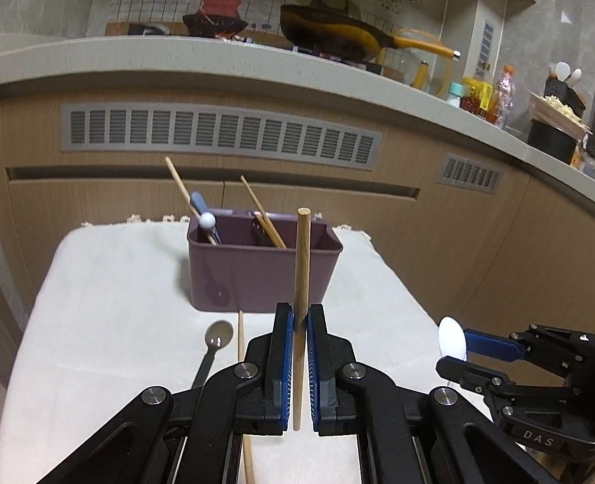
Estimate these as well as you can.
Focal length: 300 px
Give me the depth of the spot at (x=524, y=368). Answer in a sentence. The camera depth at the spot at (x=524, y=368) is 26.4 inches.
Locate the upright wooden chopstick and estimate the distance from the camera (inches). (x=302, y=272), 4.4 inches
